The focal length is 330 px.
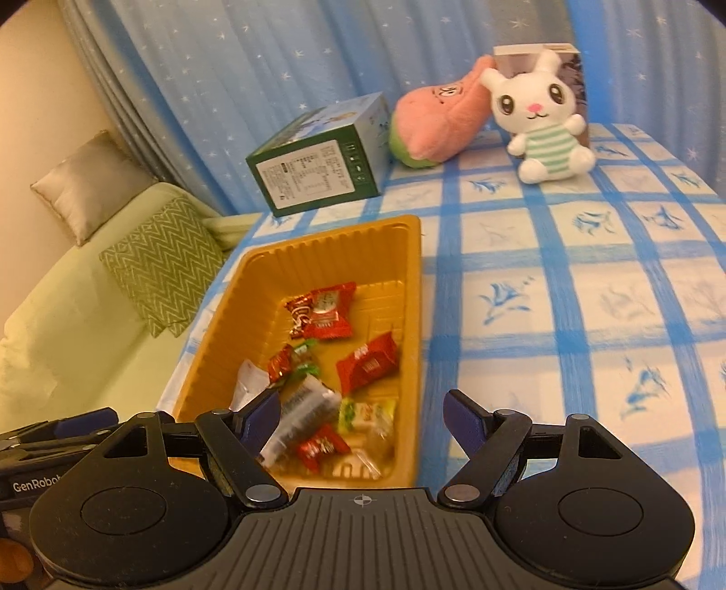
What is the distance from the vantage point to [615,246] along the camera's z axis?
0.293 meters

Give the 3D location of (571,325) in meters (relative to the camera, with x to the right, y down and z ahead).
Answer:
(0.188, 0.010, 0.263)

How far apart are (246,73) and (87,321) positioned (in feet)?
3.274

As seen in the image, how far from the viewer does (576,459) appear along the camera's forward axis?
0.061m

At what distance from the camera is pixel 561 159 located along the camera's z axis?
366 millimetres

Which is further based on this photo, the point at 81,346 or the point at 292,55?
the point at 81,346

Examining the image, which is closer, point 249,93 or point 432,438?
point 432,438

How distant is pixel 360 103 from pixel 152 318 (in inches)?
40.29

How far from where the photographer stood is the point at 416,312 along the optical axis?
25.0 centimetres

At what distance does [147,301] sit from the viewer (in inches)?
40.23

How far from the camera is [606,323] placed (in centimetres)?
24.8

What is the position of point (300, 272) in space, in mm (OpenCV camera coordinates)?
(-72, -49, 394)

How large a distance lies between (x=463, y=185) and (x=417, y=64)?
0.413 metres

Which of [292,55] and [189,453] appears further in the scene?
[292,55]

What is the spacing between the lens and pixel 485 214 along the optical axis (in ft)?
1.315

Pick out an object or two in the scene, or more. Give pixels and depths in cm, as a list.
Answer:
- pink plush (435, 122): 45.7 cm
- orange plastic tray (218, 317): 33.1 cm
- white bunny plush (542, 118): 34.6 cm
- zigzag cushion (159, 263): 101.1 cm
- green box (317, 174): 51.2 cm

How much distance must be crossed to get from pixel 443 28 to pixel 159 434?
847 millimetres

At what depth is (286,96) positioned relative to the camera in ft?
2.646
